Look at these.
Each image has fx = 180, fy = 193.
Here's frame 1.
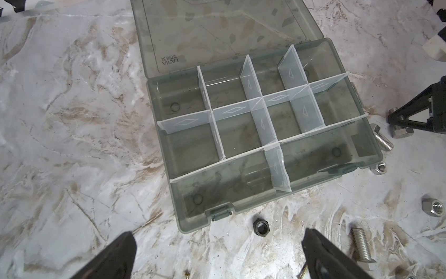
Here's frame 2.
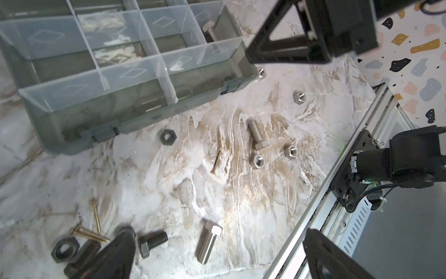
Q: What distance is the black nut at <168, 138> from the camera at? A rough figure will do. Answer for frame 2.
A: It's roughly 0.27 m from the lens.
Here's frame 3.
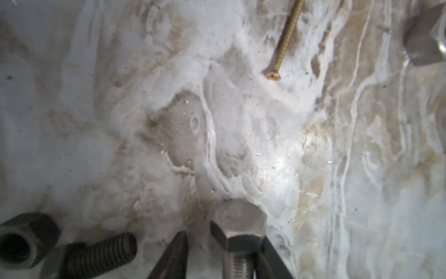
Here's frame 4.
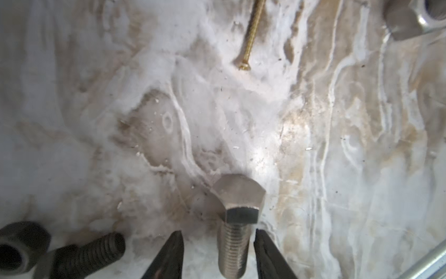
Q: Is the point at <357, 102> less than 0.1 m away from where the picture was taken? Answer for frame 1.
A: no
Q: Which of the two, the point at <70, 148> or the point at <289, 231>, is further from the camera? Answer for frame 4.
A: That would be the point at <289, 231>.
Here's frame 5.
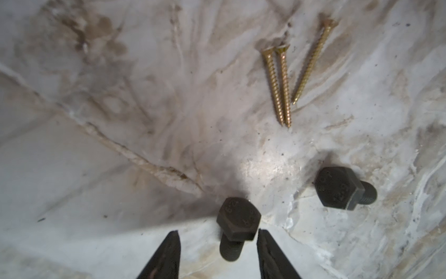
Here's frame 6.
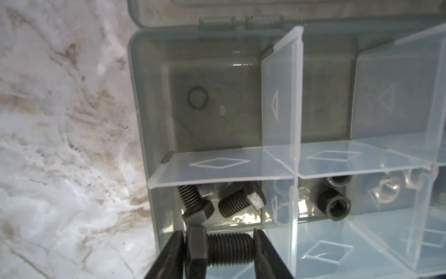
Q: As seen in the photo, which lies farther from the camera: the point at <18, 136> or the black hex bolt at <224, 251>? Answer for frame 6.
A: It's the point at <18, 136>.
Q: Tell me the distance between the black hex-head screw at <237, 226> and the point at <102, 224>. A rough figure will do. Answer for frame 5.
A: Around 0.08 m, point to point.
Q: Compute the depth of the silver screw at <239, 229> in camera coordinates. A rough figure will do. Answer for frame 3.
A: Somewhere near 0.08 m.
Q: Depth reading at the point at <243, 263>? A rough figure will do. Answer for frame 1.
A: The camera is 0.26 m from the point at <243, 263>.
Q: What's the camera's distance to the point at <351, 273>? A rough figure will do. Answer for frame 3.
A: Its depth is about 0.11 m.
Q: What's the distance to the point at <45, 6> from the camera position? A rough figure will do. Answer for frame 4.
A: Roughly 0.07 m.
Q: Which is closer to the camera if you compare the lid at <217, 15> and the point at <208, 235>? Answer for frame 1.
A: Pretty sure it's the point at <208, 235>.
